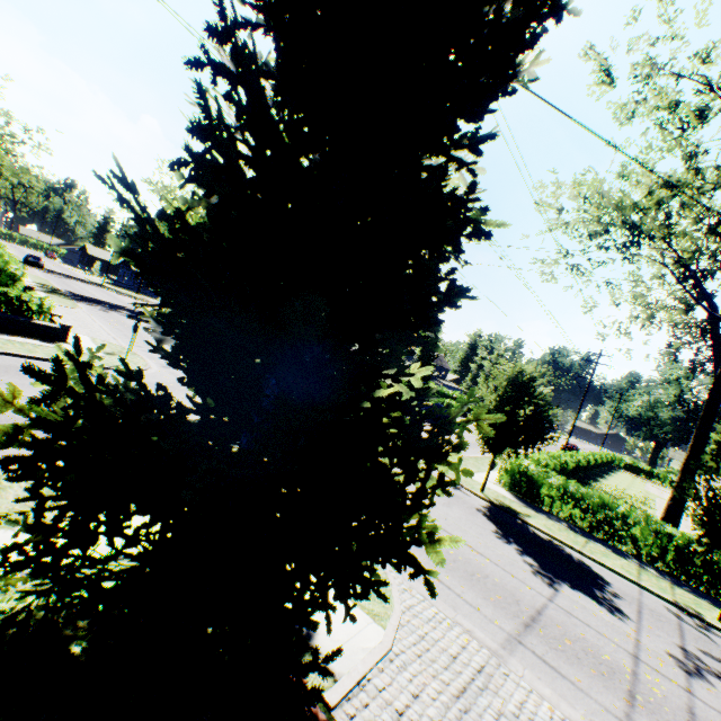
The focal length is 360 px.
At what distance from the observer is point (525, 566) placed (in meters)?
10.5

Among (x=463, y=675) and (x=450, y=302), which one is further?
(x=463, y=675)

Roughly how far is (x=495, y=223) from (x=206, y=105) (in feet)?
9.49

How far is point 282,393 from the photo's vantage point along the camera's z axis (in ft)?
15.7

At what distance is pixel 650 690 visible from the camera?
6.99 m

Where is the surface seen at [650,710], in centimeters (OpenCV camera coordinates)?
(518, 625, 644)

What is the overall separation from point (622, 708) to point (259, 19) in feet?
39.2

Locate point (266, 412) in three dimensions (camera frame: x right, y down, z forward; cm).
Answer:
(-108, 60, 414)

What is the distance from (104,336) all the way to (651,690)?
1055 inches

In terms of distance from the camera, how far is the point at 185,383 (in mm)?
3902

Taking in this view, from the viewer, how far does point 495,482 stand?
1906 cm

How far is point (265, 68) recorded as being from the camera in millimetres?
4430

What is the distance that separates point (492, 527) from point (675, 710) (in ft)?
20.3

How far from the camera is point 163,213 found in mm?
3076

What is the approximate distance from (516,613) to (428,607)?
2395mm

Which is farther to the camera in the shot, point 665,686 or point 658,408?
point 658,408

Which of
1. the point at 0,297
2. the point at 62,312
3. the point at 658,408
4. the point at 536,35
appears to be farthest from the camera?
the point at 658,408

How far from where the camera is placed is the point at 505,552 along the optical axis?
10969 mm

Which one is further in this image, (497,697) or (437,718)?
(497,697)

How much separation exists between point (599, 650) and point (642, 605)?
15.0 feet

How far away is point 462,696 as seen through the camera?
531cm

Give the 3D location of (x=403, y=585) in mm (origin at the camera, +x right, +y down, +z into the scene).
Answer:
(909, 4712, 7559)

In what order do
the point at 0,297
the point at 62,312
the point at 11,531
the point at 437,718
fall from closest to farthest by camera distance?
the point at 437,718
the point at 11,531
the point at 0,297
the point at 62,312
